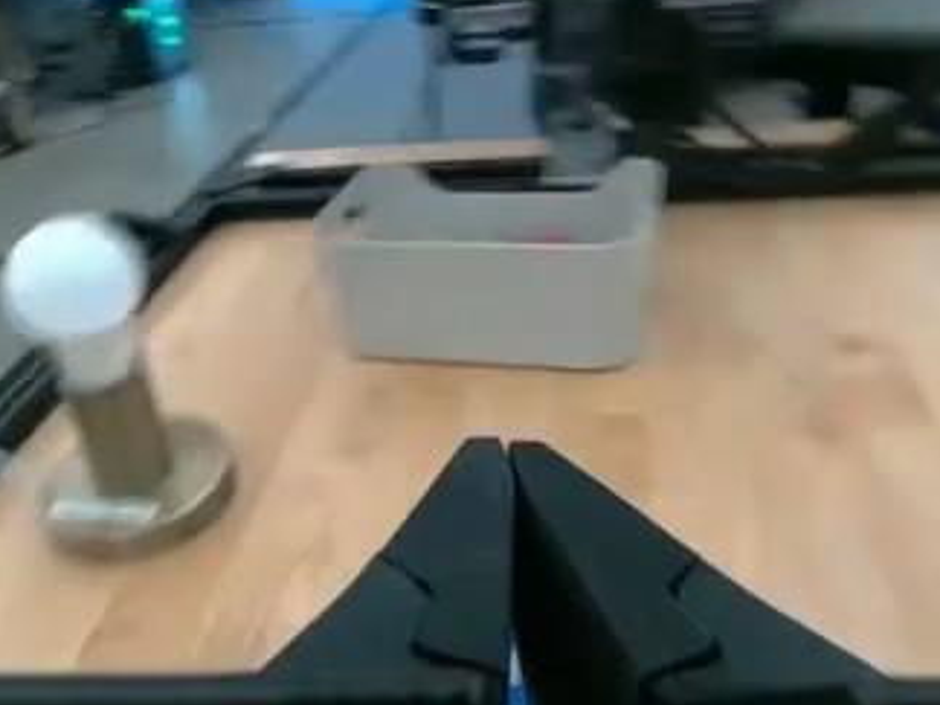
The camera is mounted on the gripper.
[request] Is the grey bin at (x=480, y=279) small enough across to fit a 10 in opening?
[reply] yes
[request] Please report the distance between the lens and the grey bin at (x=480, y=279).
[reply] 20.7 in or so.
